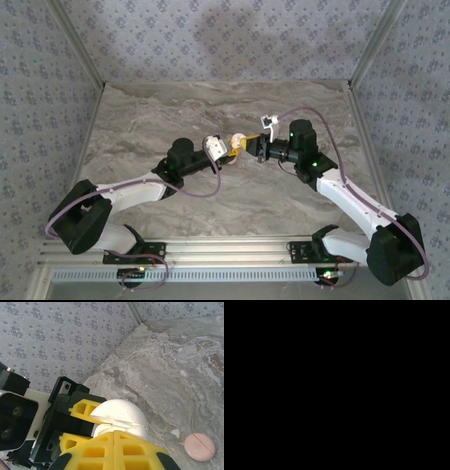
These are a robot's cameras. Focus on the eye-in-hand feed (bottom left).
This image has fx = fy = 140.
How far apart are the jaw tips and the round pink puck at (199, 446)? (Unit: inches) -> About 9.2 inches straight-line.
